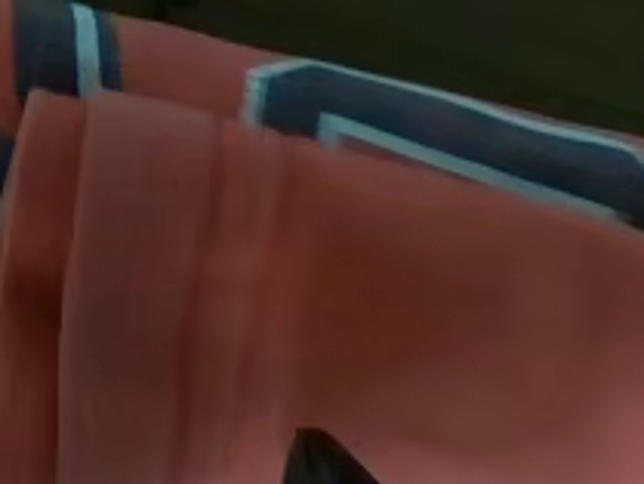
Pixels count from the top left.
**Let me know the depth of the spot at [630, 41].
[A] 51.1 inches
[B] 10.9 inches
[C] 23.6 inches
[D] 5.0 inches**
[D]

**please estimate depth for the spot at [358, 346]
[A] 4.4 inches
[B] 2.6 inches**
[A]

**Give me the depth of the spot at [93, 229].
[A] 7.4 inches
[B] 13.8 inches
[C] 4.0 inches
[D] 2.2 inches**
[C]

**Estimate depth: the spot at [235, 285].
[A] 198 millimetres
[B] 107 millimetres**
[B]

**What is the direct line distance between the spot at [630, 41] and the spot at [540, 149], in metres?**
0.020 metres.

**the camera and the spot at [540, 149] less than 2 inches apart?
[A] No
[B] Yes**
[A]

